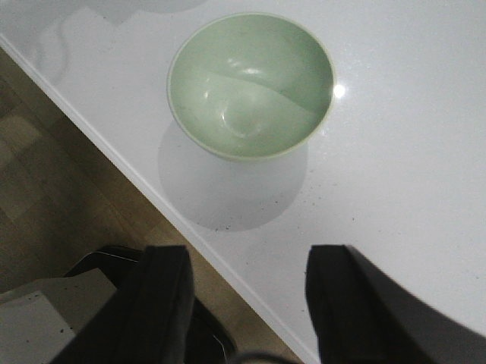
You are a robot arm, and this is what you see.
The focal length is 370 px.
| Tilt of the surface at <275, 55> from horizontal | 68 degrees |
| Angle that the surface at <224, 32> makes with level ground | 64 degrees |
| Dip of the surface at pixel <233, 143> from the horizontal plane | 35 degrees |
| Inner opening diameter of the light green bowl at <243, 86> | 12.2cm |
